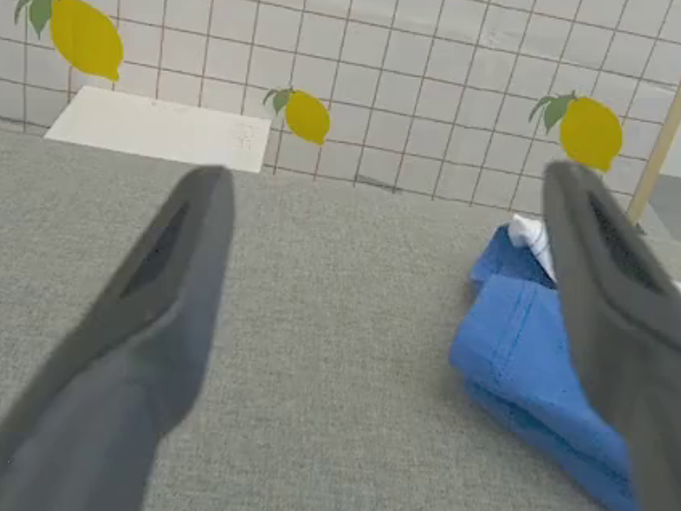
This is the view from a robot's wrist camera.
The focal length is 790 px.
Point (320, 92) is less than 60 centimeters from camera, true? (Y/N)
N
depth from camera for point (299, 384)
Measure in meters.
~0.281 meters
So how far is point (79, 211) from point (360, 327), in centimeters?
~13.5 centimeters
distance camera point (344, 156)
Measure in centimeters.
~93.6 centimeters
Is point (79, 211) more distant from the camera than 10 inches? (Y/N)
Y
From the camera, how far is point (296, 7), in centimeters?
~82.6 centimeters
